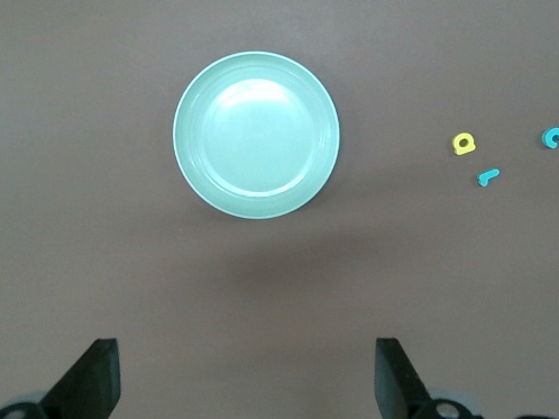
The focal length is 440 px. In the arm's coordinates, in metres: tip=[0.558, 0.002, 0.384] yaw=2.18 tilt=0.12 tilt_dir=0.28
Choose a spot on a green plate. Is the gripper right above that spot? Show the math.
Green plate: pixel (256, 128)
Going straight down, the gripper lands at: (280, 170)
Error right in the picture ≈ -0.027 m
Error up in the picture ≈ 0.053 m
Picture right, in the arm's axes = (cos(yaw), sin(yaw)) = (cos(2.18), sin(2.18)) = (-0.572, 0.820)
Picture up, in the arm's axes = (-sin(yaw), cos(yaw)) = (-0.820, -0.572)
Move = error right * picture right + error up * picture up = -0.027 * (-0.572, 0.820) + 0.053 * (-0.820, -0.572) = (-0.028, -0.052) m
Goal = tip + move = (0.558, 0.002) + (-0.028, -0.052) = (0.530, -0.050) m
Length of the move = sqrt((-0.028)^2 + (-0.052)^2) = 0.059 m
Lined up (within 0.02 m)? 0.059 >= 0.02, so no
